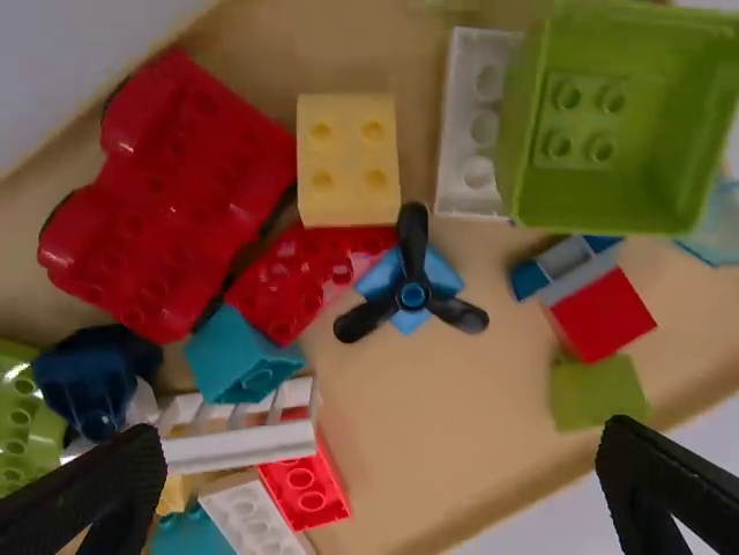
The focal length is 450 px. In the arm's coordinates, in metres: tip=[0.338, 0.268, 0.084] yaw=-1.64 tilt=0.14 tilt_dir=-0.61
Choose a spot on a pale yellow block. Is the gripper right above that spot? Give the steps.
Pale yellow block: at (348, 160)
Where the gripper would land: (365, 300)
Offset right in the picture ≈ -0.006 m
Offset up in the picture ≈ 0.053 m
Picture right, in the arm's axes = (cos(yaw), sin(yaw)) = (cos(-1.64), sin(-1.64)) = (-0.069, -0.998)
Picture up, in the arm's axes = (-sin(yaw), cos(yaw)) = (0.998, -0.069)
Move = offset right · picture right + offset up · picture up = -0.006 · (-0.069, -0.998) + 0.053 · (0.998, -0.069) = (0.053, 0.002) m
Target = tip + move = (0.338, 0.268) + (0.053, 0.002) = (0.391, 0.270) m
Distance to move = √(0.053² + 0.002²) = 0.053 m
Lined up (within 0.02 m)? 0.053 ≥ 0.02, so no
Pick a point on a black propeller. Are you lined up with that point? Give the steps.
Black propeller: at (412, 290)
Where the gripper would land: (365, 300)
Offset right in the picture ≈ 0.018 m
Offset up in the picture ≈ 0.004 m
Picture right, in the arm's axes = (cos(yaw), sin(yaw)) = (cos(-1.64), sin(-1.64)) = (-0.069, -0.998)
Picture up, in the arm's axes = (-sin(yaw), cos(yaw)) = (0.998, -0.069)
Move = offset right · picture right + offset up · picture up = 0.018 · (-0.069, -0.998) + 0.004 · (0.998, -0.069) = (0.003, -0.018) m
Target = tip + move = (0.338, 0.268) + (0.003, -0.018) = (0.341, 0.250) m
Distance to move = √(0.003² + (-0.018)²) = 0.018 m
Lined up (within 0.02 m)? 0.018 < 0.02, so yes
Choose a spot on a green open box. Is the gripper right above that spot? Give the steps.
Green open box: at (704, 128)
Where the gripper would land: (365, 300)
Offset right in the picture ≈ 0.105 m
Offset up in the picture ≈ 0.062 m
Picture right, in the arm's axes = (cos(yaw), sin(yaw)) = (cos(-1.64), sin(-1.64)) = (-0.069, -0.998)
Picture up, in the arm's axes = (-sin(yaw), cos(yaw)) = (0.998, -0.069)
Move = offset right · picture right + offset up · picture up = 0.105 · (-0.069, -0.998) + 0.062 · (0.998, -0.069) = (0.055, -0.109) m
Target = tip + move = (0.338, 0.268) + (0.055, -0.109) = (0.393, 0.159) m
Distance to move = √(0.055² + (-0.109)²) = 0.122 m
Lined up (within 0.02 m)? 0.122 ≥ 0.02, so no
